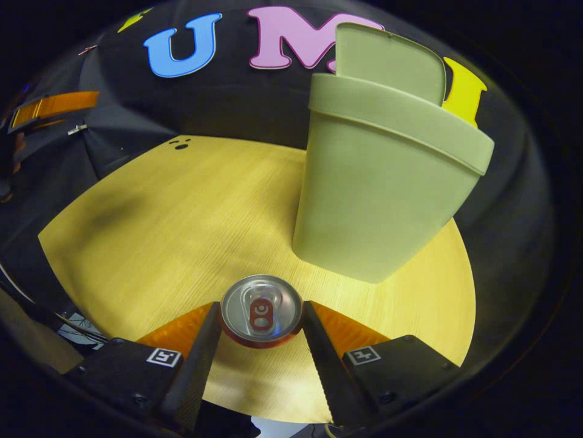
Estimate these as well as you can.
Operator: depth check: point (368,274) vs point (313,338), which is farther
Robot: Point (368,274).
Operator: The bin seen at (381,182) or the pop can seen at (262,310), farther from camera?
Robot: The bin.
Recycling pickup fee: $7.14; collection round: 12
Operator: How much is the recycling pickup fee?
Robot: The recycling pickup fee is $7.14.
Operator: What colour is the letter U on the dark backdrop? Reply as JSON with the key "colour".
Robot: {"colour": "blue"}
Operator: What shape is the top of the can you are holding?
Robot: Round
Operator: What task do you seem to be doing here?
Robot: Putting a can in the bin
